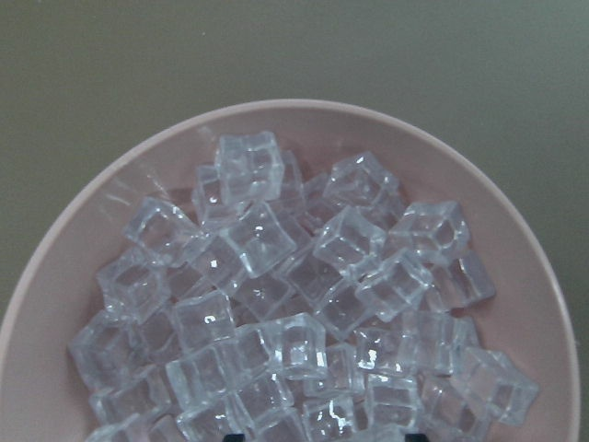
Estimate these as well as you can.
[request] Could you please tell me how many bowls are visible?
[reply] Just one bowl.
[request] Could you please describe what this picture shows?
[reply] A round, pale pink bowl holding many clear, ice-like cubes sits on a plain greyish surface.
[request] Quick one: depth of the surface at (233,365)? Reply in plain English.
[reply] About 7.5 inches.
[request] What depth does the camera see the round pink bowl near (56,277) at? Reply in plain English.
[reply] Depth: 5.9 inches.
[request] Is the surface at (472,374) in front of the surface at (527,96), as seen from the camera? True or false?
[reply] True
